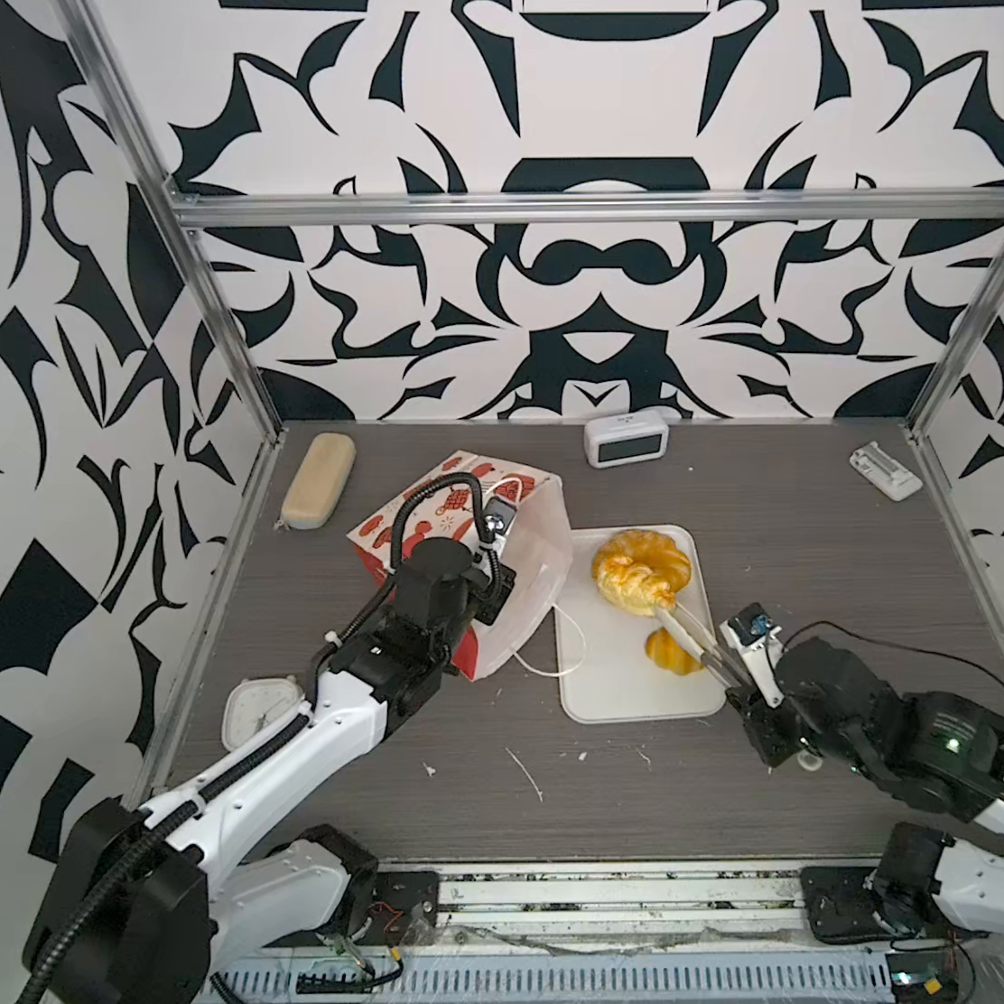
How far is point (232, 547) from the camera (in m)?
1.125
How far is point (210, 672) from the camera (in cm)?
95.4
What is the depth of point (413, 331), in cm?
113.4
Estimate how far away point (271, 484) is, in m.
1.189
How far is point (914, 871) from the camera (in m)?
0.652
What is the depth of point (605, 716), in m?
0.876
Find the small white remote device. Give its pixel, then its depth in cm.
(882, 471), 114.9 cm
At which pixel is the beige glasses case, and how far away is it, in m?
(324, 461), 1.123 m
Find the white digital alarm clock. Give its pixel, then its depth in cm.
(611, 440), 112.4 cm
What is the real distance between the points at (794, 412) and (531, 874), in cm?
89.2
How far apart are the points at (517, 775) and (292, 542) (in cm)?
51.3
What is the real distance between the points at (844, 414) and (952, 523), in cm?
26.3
